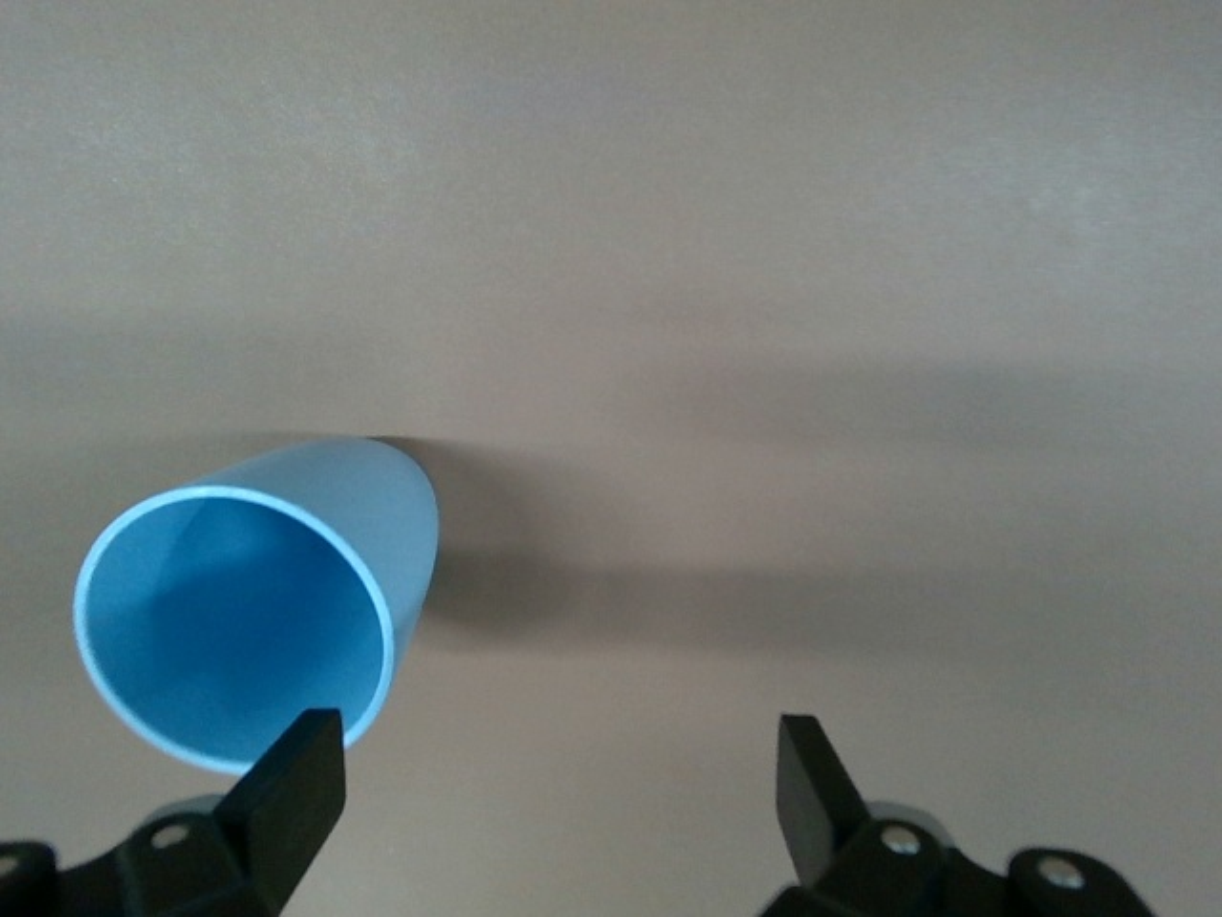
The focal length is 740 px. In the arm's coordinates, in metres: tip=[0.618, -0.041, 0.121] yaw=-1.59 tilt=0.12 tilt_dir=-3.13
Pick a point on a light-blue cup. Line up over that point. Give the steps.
Light-blue cup: at (252, 597)
Where the gripper would land: (582, 544)
Error right in the image ≈ -0.109 m
Error up in the image ≈ -0.002 m
Image right, in the arm's axes = (cos(yaw), sin(yaw)) = (cos(-1.59), sin(-1.59)) = (-0.019, -1.000)
Image up, in the arm's axes = (-sin(yaw), cos(yaw)) = (1.000, -0.019)
Move = error right × image right + error up × image up = -0.109 × (-0.019, -1.000) + (-0.002) × (1.000, -0.019) = (0.000, 0.109) m
New position = tip + move = (0.618, -0.041) + (0.000, 0.109) = (0.618, 0.068) m
Length of the move = √(0.000² + 0.109²) = 0.109 m
Lined up before the move (within 0.02 m)? 0.109 ≥ 0.02, so no
